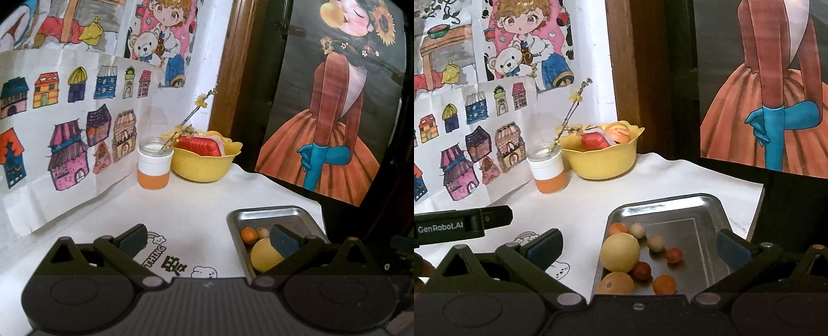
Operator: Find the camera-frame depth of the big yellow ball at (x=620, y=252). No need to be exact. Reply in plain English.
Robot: Estimated at 0.30 meters.
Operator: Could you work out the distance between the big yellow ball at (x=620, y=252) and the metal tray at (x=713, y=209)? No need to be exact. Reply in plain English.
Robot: ~0.19 meters
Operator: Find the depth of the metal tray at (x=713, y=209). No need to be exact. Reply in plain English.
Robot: Approximately 0.38 meters.
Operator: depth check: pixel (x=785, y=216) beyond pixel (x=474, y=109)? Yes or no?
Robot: yes
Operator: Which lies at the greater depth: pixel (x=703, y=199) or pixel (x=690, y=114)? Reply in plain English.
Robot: Probably pixel (x=690, y=114).
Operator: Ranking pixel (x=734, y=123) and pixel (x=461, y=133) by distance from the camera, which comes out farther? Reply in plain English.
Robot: I'd go with pixel (x=734, y=123).
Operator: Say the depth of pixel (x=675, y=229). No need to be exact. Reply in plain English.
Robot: 0.37 meters or so.
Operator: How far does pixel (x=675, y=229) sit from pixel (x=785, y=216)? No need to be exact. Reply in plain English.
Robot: I'd say 0.61 meters.
